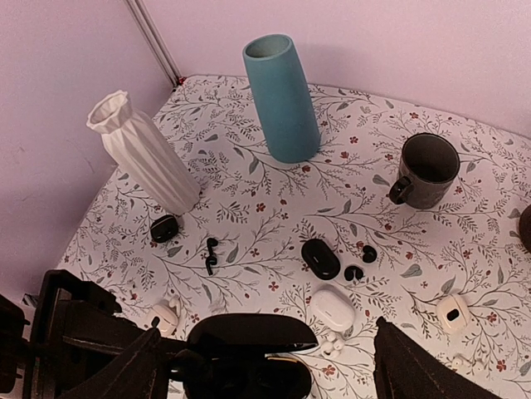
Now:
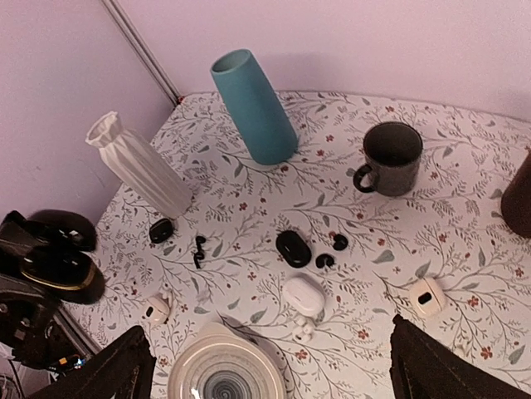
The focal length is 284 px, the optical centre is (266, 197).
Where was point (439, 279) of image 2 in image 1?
[463, 295]
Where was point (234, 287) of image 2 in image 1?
[253, 297]
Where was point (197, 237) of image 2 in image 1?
[209, 239]
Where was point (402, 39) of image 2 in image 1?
[440, 48]
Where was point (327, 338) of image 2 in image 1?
[356, 353]
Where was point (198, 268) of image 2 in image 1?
[211, 275]
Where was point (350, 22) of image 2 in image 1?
[389, 22]
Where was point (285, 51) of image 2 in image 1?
[311, 41]
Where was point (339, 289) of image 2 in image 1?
[368, 303]
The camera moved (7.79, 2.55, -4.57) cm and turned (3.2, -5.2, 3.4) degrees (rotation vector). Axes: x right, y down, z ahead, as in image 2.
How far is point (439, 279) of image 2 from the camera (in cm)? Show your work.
Match in image 1: (463, 295)
Lens distortion: too large to triangulate
Depth by eye ≈ 33.3 cm
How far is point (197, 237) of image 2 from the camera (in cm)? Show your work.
Match in image 1: (209, 239)
Lens distortion: small
Corrected for the turn = (209, 239) rotated by (-3.2, 5.2, -3.4) degrees = (238, 257)
Parallax in x = 238 - 197 = 41 px
Pixels from centre = 238 - 266 = -28 px
Depth = (focal length * move right - pixels from centre * move ahead) / parallax = (284 * 7.79 - (-28) * (-4.57)) / 41 = (2212.36 - 127.96) / 41 = 2084.4 / 41 = 50.8 cm
